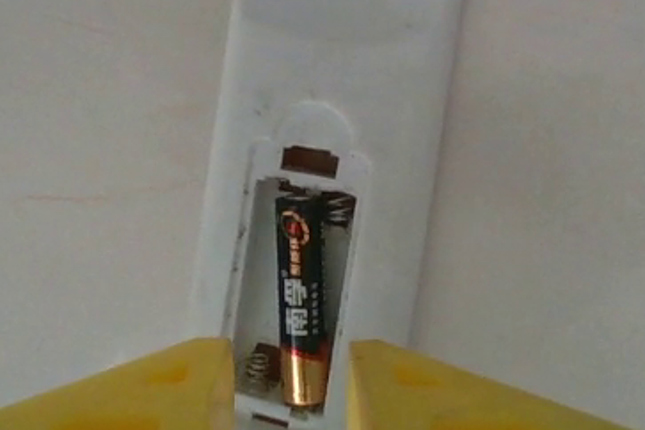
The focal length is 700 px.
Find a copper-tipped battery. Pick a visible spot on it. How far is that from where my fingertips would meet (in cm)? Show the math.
Where the fingertips would meet: at (290, 372), depth ≈ 9.4 cm
Copper-tipped battery: at (297, 210), depth ≈ 14.5 cm
Forward = object depth - fingertip depth = 14.5 - 9.4 = 5.1 cm
Right of the fingertips ≈ 0.2 cm
Down from the fingertips ≈ -1.5 cm
Total distance = √(forward² + right² + down²) = √(5.1² + 0.2² + (-1.5)²) = 5.3 cm
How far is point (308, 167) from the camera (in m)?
0.145
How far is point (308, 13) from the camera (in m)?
0.145
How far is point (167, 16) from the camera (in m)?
0.175
